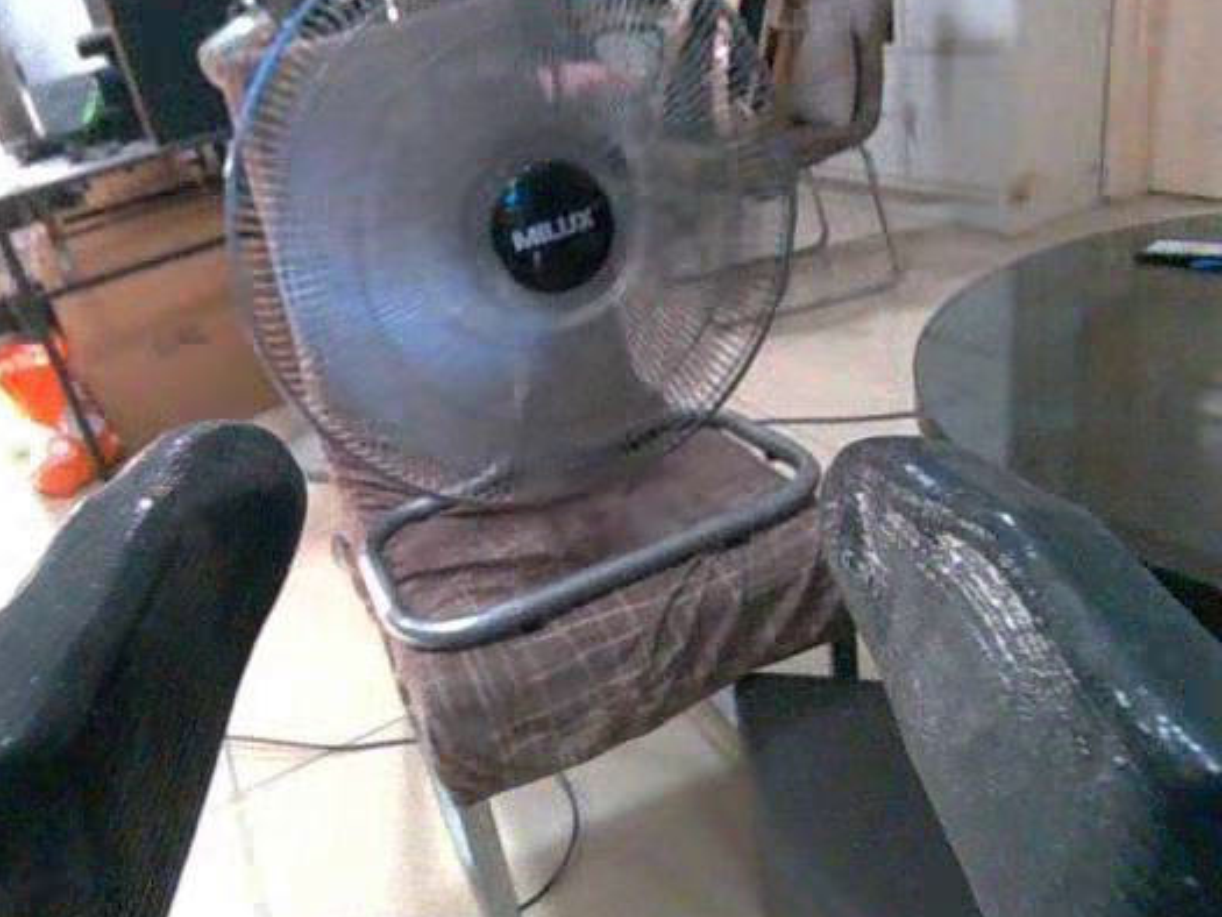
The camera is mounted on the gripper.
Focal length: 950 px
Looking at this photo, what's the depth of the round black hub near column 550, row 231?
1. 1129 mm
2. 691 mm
2

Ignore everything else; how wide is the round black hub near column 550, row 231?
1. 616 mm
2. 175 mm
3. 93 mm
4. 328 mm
3

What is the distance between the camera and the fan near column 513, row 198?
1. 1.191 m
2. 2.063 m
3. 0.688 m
3

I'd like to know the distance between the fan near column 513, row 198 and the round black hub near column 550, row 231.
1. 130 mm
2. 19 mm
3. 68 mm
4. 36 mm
4

